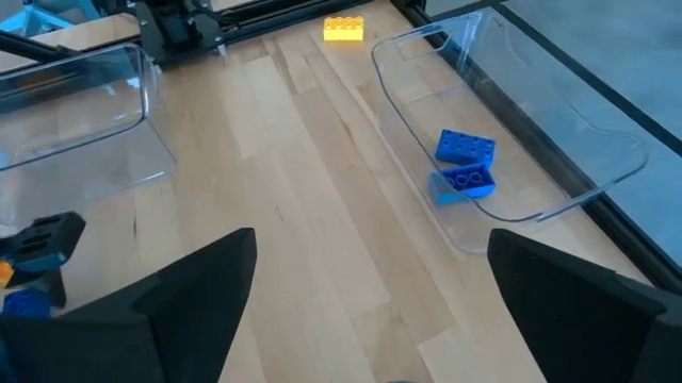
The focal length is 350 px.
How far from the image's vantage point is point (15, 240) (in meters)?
0.287

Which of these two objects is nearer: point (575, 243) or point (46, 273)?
point (46, 273)

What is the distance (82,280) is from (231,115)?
0.881ft

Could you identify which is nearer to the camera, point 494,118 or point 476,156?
point 476,156

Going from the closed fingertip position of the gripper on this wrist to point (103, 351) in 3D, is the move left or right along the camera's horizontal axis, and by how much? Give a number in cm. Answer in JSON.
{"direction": "left", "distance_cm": 4.4}

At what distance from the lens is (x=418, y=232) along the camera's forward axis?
0.382 m

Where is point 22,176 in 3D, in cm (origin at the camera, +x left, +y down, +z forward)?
(33.0, -1.3, 35.3)

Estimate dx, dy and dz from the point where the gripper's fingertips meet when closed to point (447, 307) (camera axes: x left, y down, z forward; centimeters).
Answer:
(-9.5, 10.0, 22.8)

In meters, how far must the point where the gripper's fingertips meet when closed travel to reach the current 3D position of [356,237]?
0.276

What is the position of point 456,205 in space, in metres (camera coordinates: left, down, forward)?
(-0.135, 0.020, 0.396)

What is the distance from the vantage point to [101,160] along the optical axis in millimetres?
385

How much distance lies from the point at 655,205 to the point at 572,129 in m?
1.252

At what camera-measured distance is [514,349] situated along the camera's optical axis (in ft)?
1.031

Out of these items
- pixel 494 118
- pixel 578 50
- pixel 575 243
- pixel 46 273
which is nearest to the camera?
pixel 46 273

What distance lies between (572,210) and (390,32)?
0.385 meters

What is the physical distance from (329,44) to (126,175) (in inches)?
14.22

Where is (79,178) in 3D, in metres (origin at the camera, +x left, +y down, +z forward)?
(0.305, -0.012, 0.398)

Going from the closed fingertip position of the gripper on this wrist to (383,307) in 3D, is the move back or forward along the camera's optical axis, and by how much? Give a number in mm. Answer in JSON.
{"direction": "forward", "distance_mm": 231}

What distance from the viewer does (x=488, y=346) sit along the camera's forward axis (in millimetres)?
317

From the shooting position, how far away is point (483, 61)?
0.478 metres

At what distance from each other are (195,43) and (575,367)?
0.614m

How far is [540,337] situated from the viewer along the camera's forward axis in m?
0.084

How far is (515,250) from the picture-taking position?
94mm

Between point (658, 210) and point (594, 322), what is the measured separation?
1668mm

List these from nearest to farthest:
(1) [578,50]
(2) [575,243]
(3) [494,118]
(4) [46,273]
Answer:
(4) [46,273] → (2) [575,243] → (3) [494,118] → (1) [578,50]

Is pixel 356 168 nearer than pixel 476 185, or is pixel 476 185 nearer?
pixel 476 185

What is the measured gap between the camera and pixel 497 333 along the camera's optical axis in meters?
0.323
